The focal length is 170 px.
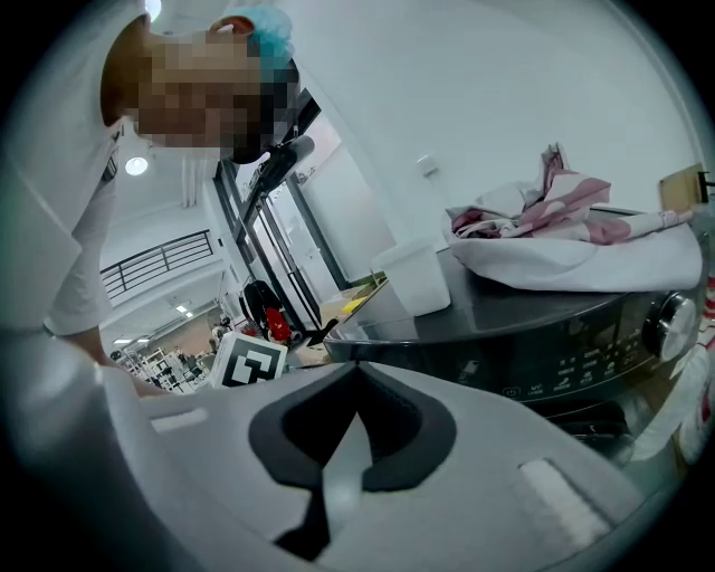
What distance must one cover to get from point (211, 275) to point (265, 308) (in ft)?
7.86

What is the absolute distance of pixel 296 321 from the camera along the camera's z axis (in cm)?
285.0

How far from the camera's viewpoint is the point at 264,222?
227.5cm

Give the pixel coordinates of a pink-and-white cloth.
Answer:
[570, 241]

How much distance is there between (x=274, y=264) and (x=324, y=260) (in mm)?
1250

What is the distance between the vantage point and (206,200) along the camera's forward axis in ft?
9.86

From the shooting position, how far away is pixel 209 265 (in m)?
3.45

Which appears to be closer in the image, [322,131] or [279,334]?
[322,131]

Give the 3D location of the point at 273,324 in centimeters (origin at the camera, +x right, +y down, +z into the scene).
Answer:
(-132.8, 69.6, 252.6)

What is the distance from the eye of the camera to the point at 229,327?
2947 millimetres

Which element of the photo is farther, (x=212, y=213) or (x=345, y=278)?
(x=212, y=213)

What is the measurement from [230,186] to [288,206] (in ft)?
6.22

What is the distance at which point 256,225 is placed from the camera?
253.3 cm

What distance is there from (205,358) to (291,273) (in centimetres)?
155.1

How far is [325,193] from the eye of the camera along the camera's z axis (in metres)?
1.56

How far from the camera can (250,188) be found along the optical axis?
6.694ft

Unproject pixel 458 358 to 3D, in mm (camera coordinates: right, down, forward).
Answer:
(101, 75, 142)

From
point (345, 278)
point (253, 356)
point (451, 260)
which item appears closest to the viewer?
point (253, 356)
